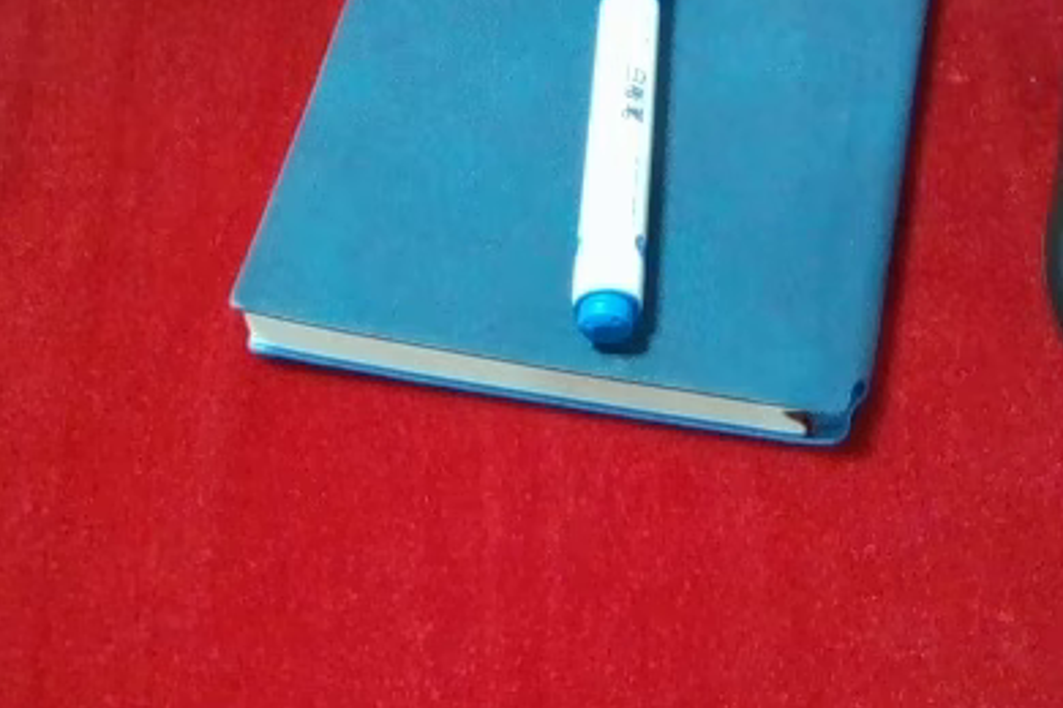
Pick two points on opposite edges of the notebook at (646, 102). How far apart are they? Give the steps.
True size ≈ 15.4 cm
Edge pixels: (328, 52), (904, 143)
Size in pixels = √((904 − 328)² + (143 − 52)²) = 583 px
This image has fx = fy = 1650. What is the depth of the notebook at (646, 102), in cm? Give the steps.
Depth = focal length × true size ÷ size in pixels = 1650 × 15.4 ÷ 583 = 43.6 cm
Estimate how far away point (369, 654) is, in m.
0.376
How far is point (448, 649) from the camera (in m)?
0.376
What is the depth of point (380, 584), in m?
0.386
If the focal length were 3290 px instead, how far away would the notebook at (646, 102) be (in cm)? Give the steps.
Depth = focal length × true size ÷ size in pixels = 3290 × 15.4 ÷ 583 = 86.9 cm
